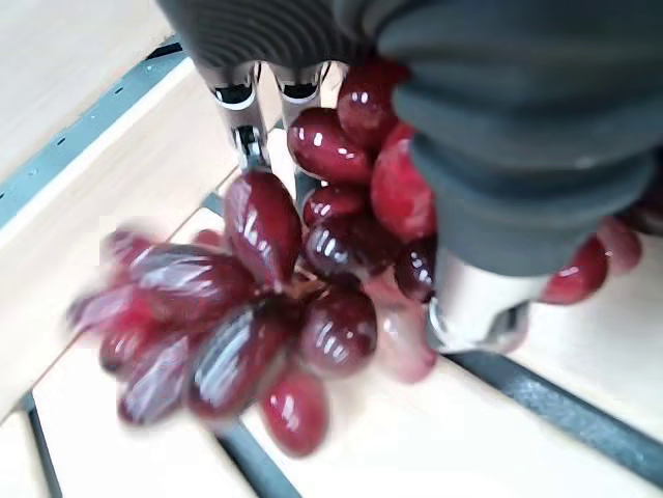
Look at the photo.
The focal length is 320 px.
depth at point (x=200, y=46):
0.080 meters
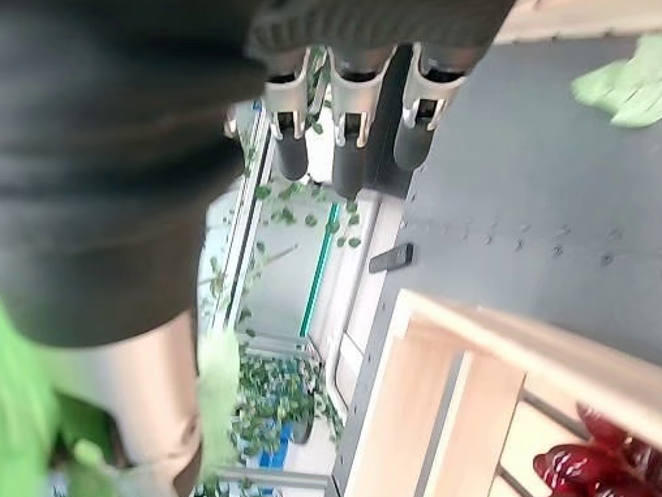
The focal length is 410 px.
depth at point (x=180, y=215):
0.061 meters
